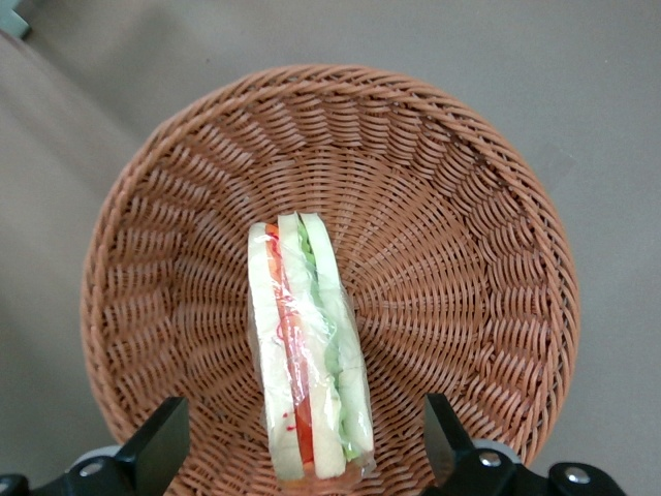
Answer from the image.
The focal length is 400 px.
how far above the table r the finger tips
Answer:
12.9 centimeters
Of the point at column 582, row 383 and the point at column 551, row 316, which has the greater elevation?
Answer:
The point at column 551, row 316
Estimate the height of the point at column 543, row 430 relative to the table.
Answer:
5.9 centimeters
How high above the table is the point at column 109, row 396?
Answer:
5.8 centimeters
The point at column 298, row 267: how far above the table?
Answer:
6.1 centimeters
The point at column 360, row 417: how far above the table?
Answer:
11.4 centimeters
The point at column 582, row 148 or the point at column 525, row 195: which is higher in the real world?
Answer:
The point at column 525, row 195
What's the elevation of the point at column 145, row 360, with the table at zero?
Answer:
3.1 centimeters
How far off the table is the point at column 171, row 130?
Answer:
5.3 centimeters
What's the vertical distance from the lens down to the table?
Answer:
28.9 centimeters
